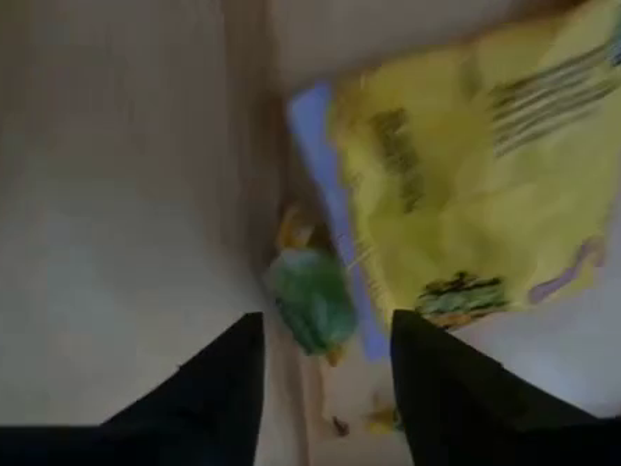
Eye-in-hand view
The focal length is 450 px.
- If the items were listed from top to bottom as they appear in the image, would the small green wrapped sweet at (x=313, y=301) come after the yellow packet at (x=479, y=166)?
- yes
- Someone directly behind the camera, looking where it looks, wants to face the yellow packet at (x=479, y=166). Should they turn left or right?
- right
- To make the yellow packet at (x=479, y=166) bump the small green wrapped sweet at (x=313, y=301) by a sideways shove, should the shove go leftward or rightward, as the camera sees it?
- leftward
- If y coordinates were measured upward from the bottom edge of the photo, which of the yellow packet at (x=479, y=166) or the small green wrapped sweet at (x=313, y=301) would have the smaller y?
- the small green wrapped sweet
